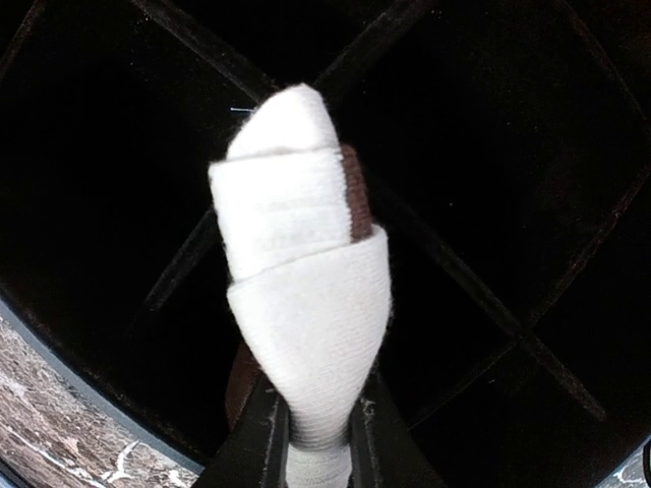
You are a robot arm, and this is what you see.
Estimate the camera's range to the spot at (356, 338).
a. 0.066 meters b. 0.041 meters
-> a
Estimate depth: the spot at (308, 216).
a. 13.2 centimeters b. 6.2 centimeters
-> b
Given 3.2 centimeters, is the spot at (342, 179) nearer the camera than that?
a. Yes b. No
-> b
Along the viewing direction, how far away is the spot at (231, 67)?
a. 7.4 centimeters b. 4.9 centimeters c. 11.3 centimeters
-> a
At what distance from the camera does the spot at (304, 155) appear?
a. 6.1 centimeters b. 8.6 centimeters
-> a
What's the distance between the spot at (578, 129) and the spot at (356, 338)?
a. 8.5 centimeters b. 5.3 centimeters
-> a
